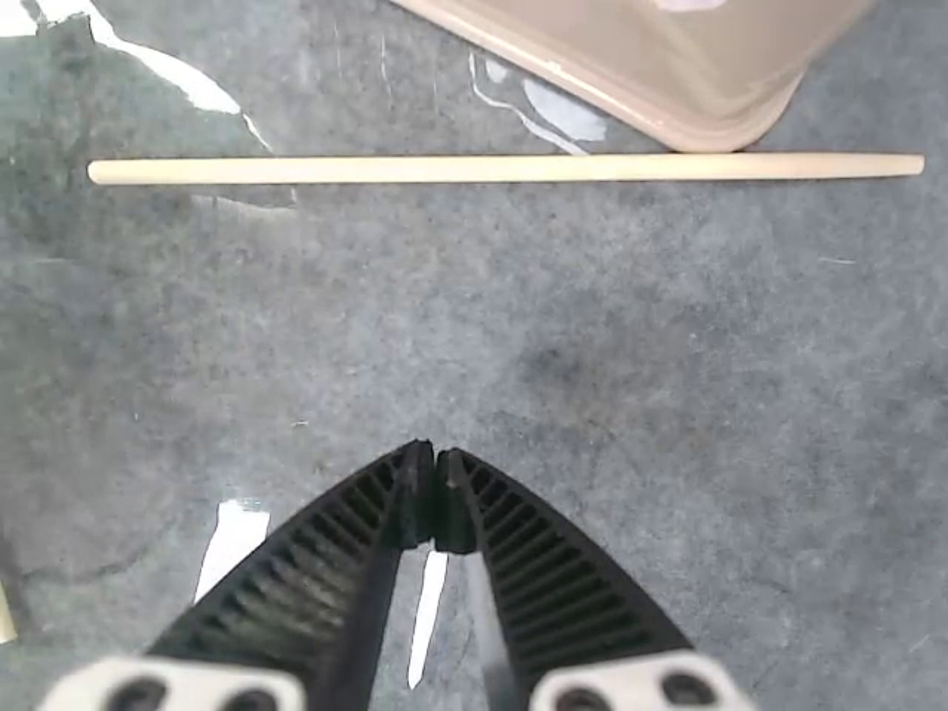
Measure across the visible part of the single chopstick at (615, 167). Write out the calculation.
Actual span ≈ 19.9 cm
Opposite edges: (88, 172), (923, 165)
Span in the image = √((923 - 88)² + (172 - 165)²) = 835 px
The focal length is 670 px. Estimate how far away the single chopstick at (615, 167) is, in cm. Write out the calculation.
Distance = focal length · actual span / span in the image = 670 · 19.9 / 835 = 16.0 cm
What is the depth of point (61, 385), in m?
0.172
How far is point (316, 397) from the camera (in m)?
0.166
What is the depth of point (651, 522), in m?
0.159
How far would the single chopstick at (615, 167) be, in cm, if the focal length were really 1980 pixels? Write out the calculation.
Distance = focal length · actual span / span in the image = 1980 · 19.9 / 835 = 47.2 cm
